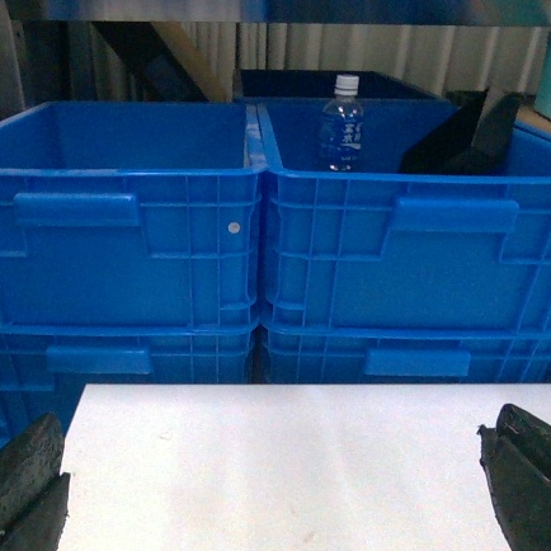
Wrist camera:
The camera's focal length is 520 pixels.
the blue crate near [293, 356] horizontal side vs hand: right
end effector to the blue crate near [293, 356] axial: 35.3 cm
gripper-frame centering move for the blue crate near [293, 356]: right 5.4 cm / down 23.0 cm
